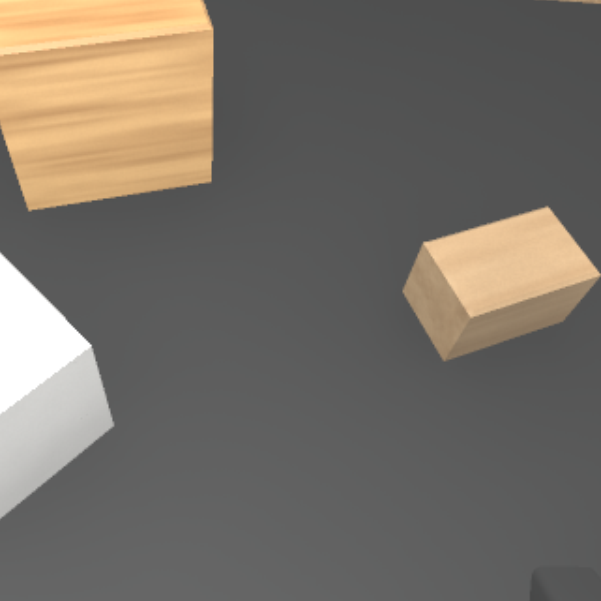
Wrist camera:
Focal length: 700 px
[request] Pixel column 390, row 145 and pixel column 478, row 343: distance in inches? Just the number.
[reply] 3
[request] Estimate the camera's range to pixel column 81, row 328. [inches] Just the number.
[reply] 8
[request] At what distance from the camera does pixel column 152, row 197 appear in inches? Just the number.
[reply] 9
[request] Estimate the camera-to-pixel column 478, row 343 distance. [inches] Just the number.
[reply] 8
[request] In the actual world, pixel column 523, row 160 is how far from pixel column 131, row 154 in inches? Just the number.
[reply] 5
